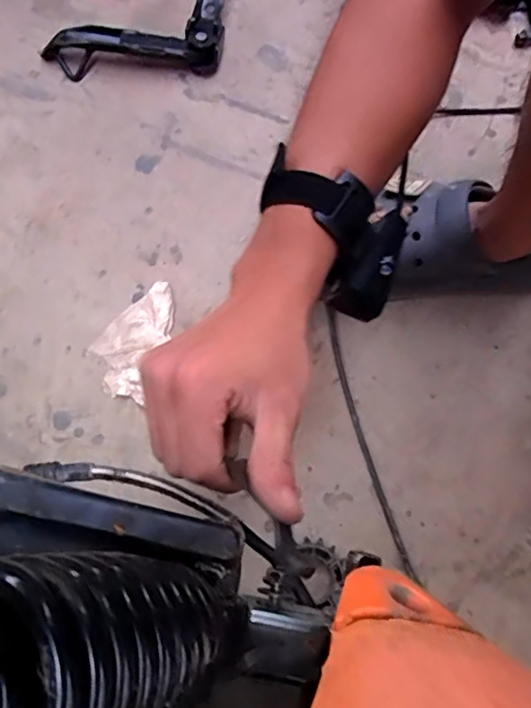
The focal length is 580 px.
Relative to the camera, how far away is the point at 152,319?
54.1 cm

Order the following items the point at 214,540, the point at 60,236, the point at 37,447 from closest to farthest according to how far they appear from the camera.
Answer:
1. the point at 214,540
2. the point at 37,447
3. the point at 60,236

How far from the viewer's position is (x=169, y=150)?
0.601 metres

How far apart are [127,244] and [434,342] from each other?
0.318m

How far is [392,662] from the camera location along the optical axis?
0.560 feet

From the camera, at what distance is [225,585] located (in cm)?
19.9

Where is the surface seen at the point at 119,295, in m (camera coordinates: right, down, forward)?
(-0.145, -0.058, 0.558)

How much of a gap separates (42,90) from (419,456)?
547 mm

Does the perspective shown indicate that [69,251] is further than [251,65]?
No

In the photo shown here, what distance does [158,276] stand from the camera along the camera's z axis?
56.4 centimetres

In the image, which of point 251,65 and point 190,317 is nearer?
point 190,317

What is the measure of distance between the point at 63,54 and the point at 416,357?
0.495 metres

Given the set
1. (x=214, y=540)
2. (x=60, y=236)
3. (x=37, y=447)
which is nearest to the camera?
(x=214, y=540)

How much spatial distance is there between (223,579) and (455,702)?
7.7cm

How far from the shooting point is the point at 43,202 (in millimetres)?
577

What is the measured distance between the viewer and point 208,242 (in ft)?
1.871

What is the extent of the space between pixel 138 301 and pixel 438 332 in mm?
294

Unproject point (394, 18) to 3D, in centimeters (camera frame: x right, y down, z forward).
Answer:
(7.1, -18.7, 31.8)

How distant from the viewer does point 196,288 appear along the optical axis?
0.556 metres

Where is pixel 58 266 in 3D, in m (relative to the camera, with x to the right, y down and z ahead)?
(-0.207, -0.088, 0.562)

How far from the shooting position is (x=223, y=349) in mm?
279

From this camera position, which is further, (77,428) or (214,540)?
(77,428)
